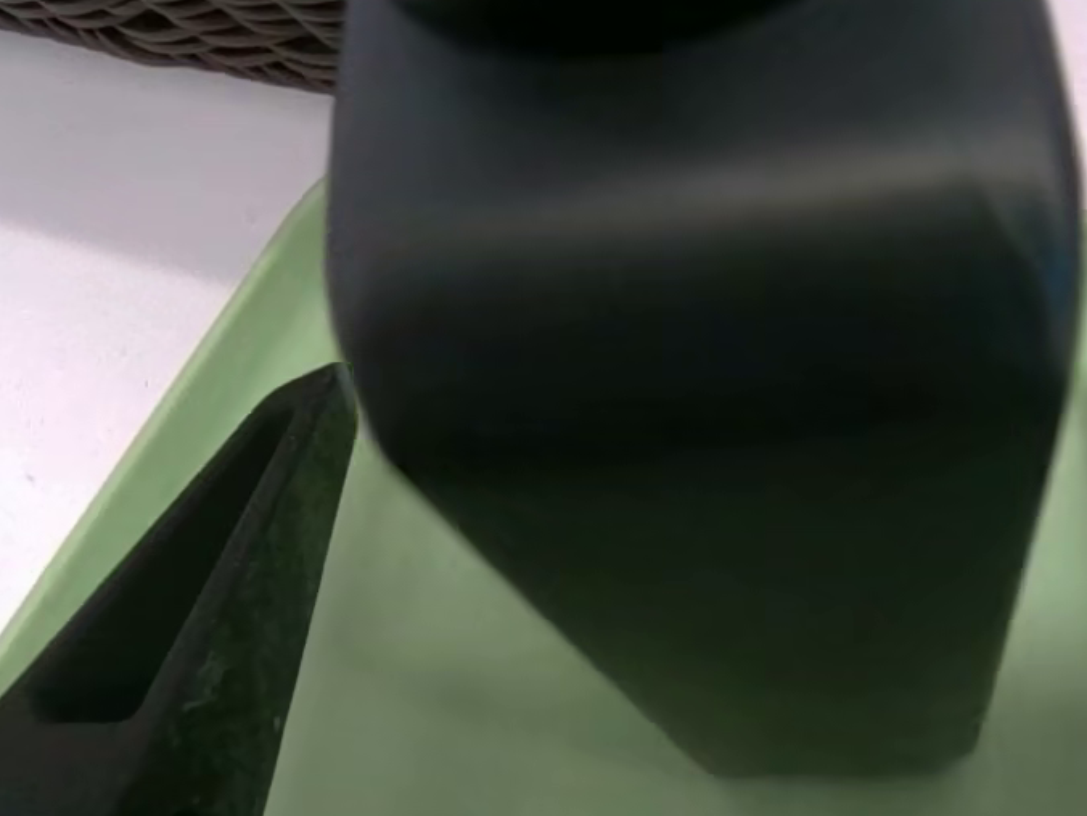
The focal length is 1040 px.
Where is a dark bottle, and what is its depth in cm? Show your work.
Location: (705, 379)
Endpoints: (332, 312), (1079, 312)
Size in the image = 1079 - 332 = 747 px
True size ≈ 3.4 cm
Distance from the camera = focal length × true size / size in the image = 1040 × 3.4 / 747 = 4.7 cm
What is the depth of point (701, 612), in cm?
7.1
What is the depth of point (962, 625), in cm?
7.6
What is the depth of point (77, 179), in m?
0.219
